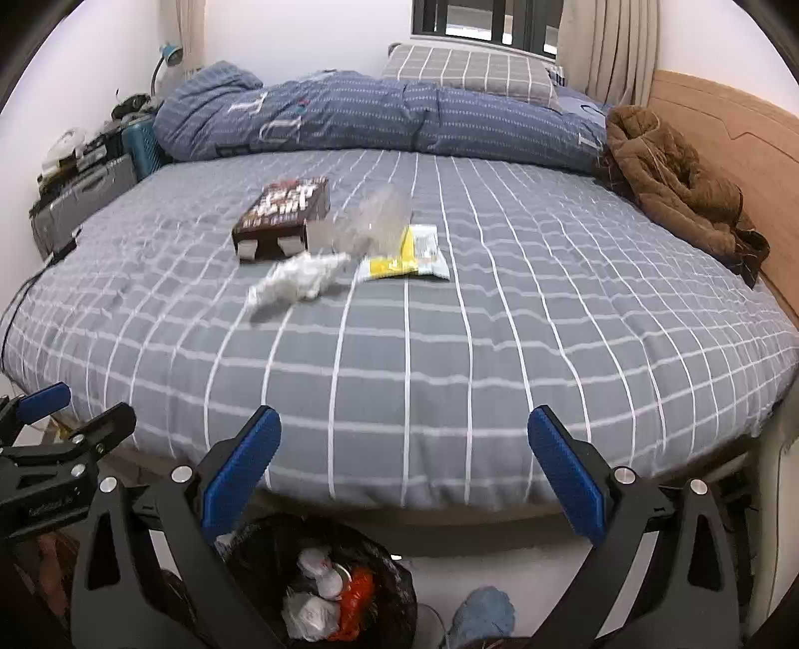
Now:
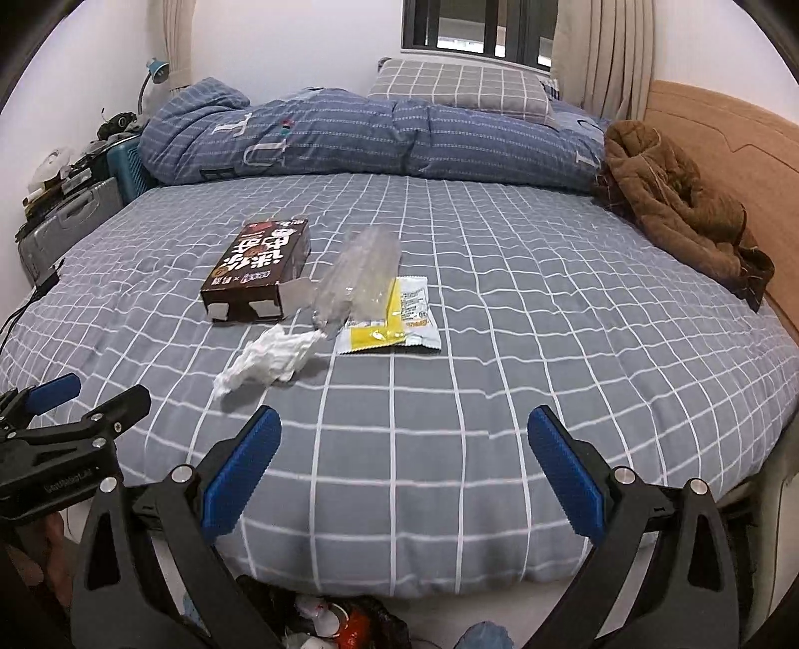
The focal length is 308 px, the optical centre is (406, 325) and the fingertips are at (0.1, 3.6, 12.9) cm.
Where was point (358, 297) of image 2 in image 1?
[376, 235]
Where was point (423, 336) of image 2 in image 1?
[434, 267]
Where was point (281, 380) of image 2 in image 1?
[308, 297]
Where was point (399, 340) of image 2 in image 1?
[412, 270]
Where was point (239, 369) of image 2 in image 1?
[272, 282]
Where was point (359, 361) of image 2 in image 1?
[377, 287]
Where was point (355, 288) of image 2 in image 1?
[374, 226]
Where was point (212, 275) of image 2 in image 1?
[242, 220]
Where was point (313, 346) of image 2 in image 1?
[338, 267]
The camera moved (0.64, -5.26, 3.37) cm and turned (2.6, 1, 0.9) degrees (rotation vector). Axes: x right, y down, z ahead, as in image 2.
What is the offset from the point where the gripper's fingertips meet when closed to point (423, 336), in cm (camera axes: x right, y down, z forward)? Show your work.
Same point in image 1: (434, 267)
Lens distortion: small
Corrected for the turn = (434, 267) rotated by (-2.6, -1, -0.9) degrees = (428, 281)
Parallax in y = 281 - 336 = -55 px
Pixels from centre = 281 - 325 = -44 px
Depth = (focal length * move down - pixels from centre * move ahead) / parallax = (308 * (-5.26) - (-44) * 3.37) / (-55) = (-1620.08 - (-148.28)) / (-55) = -1471.8 / (-55) = 26.8 cm
Right of the camera = (x - centre x) * depth / focal length = (423 - 406) * 26.8 / 308 = 1.5 cm
Down from the camera = (y - centre y) * depth / focal length = (336 - 325) * 26.8 / 308 = 1.0 cm
From the fingertips = (right, down, depth) - fingertips = (1.5, 1.0, 26.8) - (0.1, 3.6, 12.9) = (1.4, -2.6, 13.9) cm
Is that point where the fingertips would close? no
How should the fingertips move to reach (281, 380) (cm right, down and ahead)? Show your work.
Same point in image 1: (308, 297)
Lens distortion: too large to triangulate
Depth: about 21.4 cm
Right of the camera: about -9.4 cm
Down from the camera: about 4.1 cm
From the fingertips = (right, down, depth) - fingertips = (-9.4, 4.1, 21.4) - (0.1, 3.6, 12.9) = (-9.5, 0.5, 8.5) cm
Is that point where the fingertips would close? no
